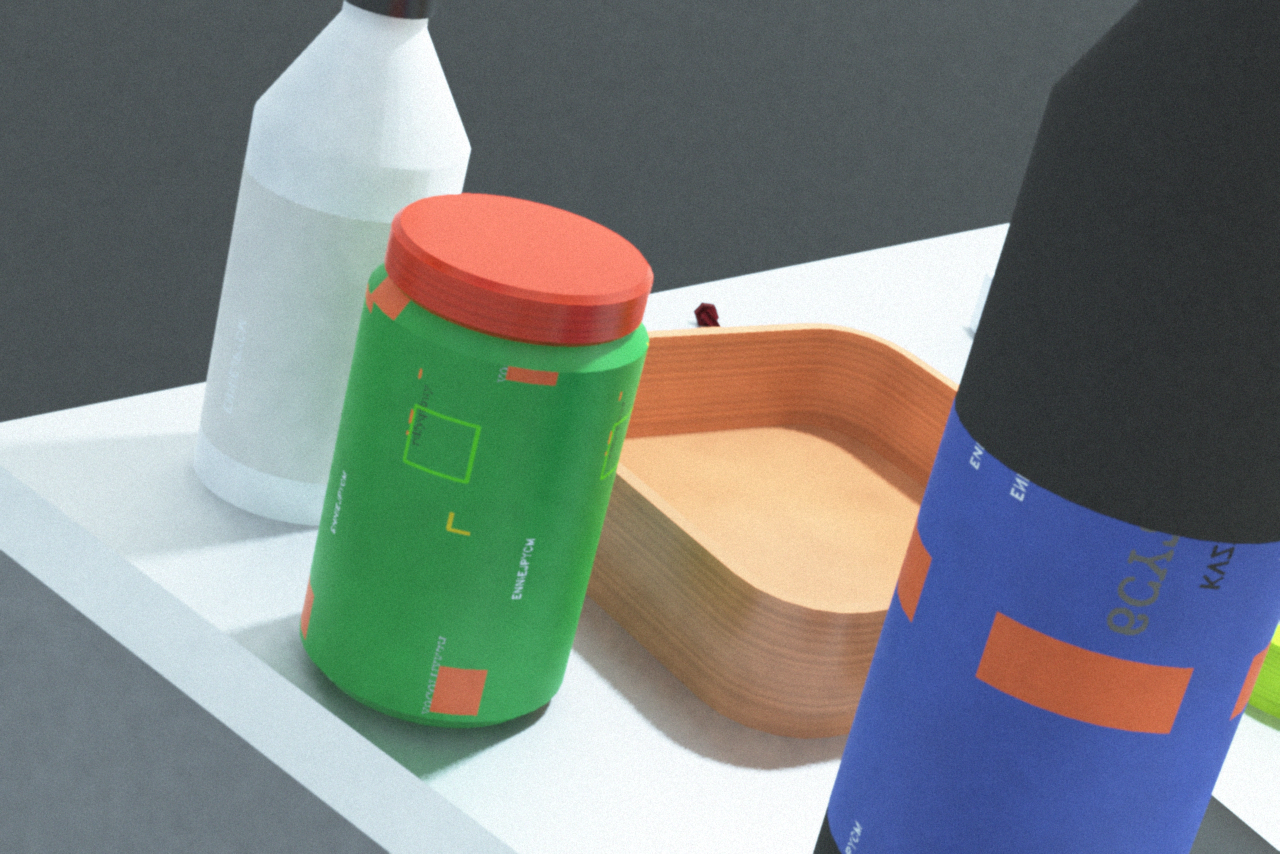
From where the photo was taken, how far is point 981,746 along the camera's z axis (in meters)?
0.555

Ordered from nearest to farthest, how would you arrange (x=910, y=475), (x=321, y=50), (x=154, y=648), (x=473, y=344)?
1. (x=154, y=648)
2. (x=473, y=344)
3. (x=321, y=50)
4. (x=910, y=475)

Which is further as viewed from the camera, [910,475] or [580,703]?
[910,475]

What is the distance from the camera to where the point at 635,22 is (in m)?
4.158

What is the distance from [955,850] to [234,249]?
315mm

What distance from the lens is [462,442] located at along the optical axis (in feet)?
2.088

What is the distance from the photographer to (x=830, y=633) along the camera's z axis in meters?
0.705

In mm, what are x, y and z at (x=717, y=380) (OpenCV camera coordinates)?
(29, -17, 893)

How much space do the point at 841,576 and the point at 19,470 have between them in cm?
27.3

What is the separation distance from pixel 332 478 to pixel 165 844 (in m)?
0.232

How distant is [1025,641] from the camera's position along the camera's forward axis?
1.780 ft

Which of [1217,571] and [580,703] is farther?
[580,703]

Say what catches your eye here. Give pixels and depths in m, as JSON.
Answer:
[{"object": "bolt", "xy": [707, 315], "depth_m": 1.000}]

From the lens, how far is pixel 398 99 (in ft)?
2.375

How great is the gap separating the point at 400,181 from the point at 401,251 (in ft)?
0.302

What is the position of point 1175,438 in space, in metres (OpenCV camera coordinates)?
(0.115, 0.002, 0.516)

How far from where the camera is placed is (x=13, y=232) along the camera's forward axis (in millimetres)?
2697

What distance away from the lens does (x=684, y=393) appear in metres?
0.886
